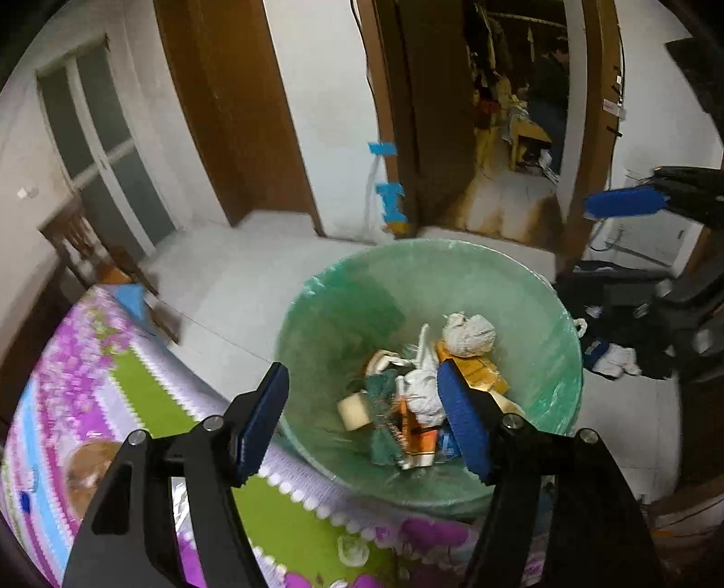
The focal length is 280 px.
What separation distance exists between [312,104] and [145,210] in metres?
1.730

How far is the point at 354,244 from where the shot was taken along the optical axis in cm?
149.1

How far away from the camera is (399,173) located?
1112 millimetres

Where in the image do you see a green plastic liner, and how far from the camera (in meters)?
(316,317), 0.256 meters

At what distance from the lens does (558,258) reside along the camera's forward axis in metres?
1.123

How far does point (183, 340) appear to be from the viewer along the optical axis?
1.217 metres

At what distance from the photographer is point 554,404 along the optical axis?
154 millimetres

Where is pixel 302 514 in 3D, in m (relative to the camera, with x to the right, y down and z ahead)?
(-0.031, 0.114, 0.110)

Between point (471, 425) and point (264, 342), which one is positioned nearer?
point (471, 425)

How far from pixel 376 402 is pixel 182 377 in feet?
0.596

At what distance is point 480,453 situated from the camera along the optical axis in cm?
6.7

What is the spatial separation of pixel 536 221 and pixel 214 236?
2.216 metres

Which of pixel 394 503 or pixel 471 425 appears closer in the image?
pixel 471 425

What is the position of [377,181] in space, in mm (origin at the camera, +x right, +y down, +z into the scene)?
(69, -497, 1175)

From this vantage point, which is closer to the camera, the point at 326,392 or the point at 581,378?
the point at 581,378

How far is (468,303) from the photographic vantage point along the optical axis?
0.942ft

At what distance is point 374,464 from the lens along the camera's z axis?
207 mm

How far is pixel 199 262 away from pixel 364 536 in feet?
6.502
